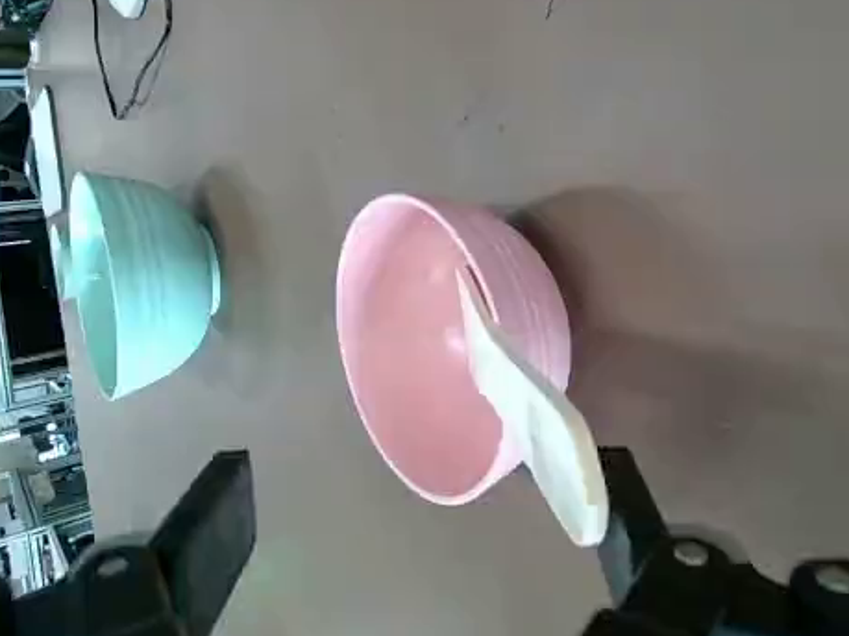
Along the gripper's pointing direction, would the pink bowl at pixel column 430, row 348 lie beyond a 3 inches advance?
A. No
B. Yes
B

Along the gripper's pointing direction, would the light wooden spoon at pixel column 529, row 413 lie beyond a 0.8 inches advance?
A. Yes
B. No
B

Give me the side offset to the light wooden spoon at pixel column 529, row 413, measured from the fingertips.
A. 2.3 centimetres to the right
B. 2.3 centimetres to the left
A

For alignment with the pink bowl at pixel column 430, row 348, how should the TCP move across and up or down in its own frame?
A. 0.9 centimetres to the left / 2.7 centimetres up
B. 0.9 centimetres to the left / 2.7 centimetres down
B

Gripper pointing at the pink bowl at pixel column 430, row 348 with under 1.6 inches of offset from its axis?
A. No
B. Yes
B

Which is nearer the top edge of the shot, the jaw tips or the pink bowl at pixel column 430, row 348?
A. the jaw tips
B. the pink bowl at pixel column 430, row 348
B

